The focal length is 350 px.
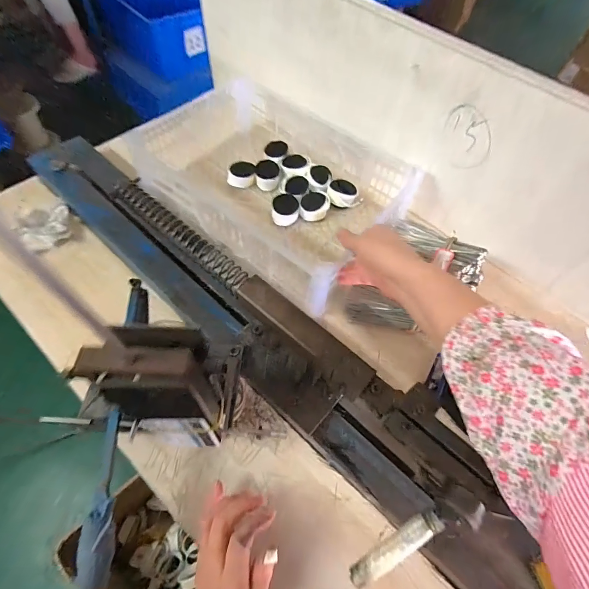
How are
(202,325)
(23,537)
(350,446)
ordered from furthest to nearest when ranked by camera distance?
(23,537), (202,325), (350,446)

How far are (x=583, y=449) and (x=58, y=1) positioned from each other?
7.319ft

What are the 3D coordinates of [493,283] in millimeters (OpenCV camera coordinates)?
(348, -20, 608)

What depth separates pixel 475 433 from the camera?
275mm

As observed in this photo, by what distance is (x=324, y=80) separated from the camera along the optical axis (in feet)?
2.017

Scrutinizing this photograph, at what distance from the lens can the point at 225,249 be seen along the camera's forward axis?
22.50 inches

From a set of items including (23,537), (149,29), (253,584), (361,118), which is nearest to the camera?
(253,584)

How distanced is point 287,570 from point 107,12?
196.7 cm

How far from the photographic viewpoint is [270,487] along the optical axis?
41.1cm

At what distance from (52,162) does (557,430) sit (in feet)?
2.400

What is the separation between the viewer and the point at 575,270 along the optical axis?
1.677 ft

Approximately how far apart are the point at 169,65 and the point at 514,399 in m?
1.860

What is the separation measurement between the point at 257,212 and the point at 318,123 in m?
0.211

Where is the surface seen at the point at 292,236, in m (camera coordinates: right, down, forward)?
(-0.003, -0.100, 0.605)

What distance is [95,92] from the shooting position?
5.999ft

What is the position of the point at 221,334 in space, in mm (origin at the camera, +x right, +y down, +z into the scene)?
(-96, 53, 456)

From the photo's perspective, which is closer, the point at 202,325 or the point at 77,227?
the point at 202,325

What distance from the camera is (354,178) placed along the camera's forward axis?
2.115ft

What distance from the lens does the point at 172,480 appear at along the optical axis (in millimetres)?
407

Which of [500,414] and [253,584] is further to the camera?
[253,584]

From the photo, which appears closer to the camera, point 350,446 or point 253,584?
point 253,584

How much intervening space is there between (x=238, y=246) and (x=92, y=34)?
1.828 m

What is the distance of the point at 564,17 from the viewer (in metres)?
1.855
